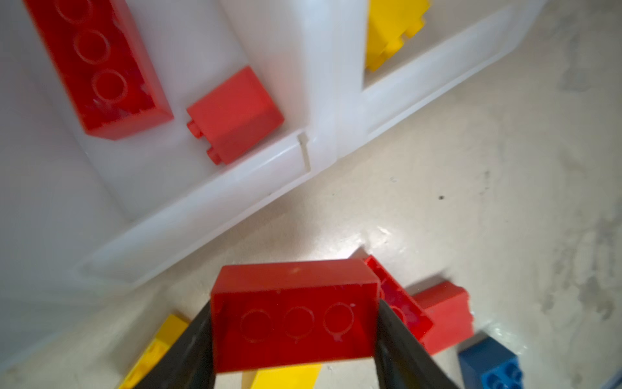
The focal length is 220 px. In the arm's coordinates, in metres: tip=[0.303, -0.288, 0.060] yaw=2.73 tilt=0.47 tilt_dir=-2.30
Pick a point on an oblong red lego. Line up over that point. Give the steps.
Oblong red lego: at (294, 316)
Going straight down, the gripper lands at: (298, 314)
Error right in the image ≈ -0.005 m
Error up in the image ≈ 0.008 m
Image right, in the arm's axes = (cos(yaw), sin(yaw)) = (cos(2.73), sin(2.73)) = (-0.916, 0.400)
Image up, in the arm's axes = (-sin(yaw), cos(yaw)) = (-0.400, -0.916)
Move = error right · image right + error up · image up = -0.005 · (-0.916, 0.400) + 0.008 · (-0.400, -0.916) = (0.001, -0.009) m
Goal = tip + move = (0.303, -0.288) + (0.001, -0.009) = (0.304, -0.297) m
Length of the move = √(0.001² + (-0.009)²) = 0.009 m
Lined up already (within 0.02 m)? 0.009 < 0.02, so yes
